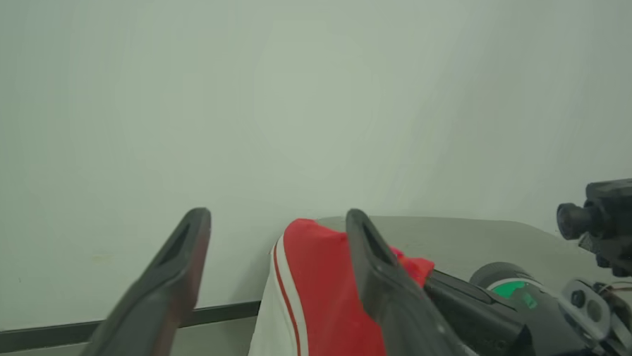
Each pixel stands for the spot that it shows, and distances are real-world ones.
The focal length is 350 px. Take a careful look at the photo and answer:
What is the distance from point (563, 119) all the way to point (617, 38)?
30.2 centimetres

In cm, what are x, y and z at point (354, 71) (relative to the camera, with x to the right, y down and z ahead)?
(8.0, -22.3, 75.1)

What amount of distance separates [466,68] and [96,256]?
97.0 centimetres

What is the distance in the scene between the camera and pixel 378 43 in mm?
758

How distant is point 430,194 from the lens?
1.061 metres

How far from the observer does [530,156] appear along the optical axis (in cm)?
131.7

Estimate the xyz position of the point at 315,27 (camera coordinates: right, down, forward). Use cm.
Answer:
(-0.1, -28.3, 66.6)

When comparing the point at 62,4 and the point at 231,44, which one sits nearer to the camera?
the point at 62,4

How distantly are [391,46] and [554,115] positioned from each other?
85.6 cm

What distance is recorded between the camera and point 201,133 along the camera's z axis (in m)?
0.614

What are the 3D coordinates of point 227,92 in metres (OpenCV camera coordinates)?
(-0.160, -0.154, 0.615)

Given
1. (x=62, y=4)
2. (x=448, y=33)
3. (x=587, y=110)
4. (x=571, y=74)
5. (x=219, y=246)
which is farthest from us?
(x=587, y=110)

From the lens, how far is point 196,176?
0.637 meters

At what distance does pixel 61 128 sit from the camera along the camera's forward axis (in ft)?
1.589

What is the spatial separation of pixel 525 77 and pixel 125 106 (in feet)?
3.622

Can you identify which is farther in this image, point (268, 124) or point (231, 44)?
point (268, 124)

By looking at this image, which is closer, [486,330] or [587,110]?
[486,330]

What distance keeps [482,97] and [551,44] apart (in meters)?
0.311

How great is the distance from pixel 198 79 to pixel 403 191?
635 millimetres

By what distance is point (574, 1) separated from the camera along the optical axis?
1.094 meters

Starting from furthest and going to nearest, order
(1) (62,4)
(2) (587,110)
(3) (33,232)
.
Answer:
(2) (587,110) → (3) (33,232) → (1) (62,4)

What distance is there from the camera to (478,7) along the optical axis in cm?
88.0

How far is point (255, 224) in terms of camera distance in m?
0.753
